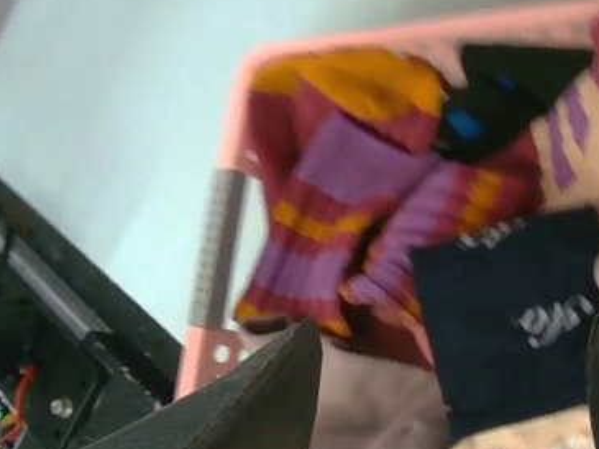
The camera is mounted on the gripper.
line length the navy sock at column 517, row 322 to point column 545, row 330 - 1.2 cm
line length point column 115, row 244 to point column 514, row 405 - 37.3 cm
foreground pick, point column 514, row 405 vs point column 135, row 138 - Point column 514, row 405
farthest of point column 370, row 259 and point column 545, row 330 - Point column 370, row 259
the navy sock at column 517, row 322 observed depth - 25.8 cm
3D dist point column 135, row 138 to point column 532, row 30 - 35.0 cm
Euclidean point column 370, row 259–point column 87, row 263 - 30.4 cm
range to point column 532, row 30 - 28.8 cm
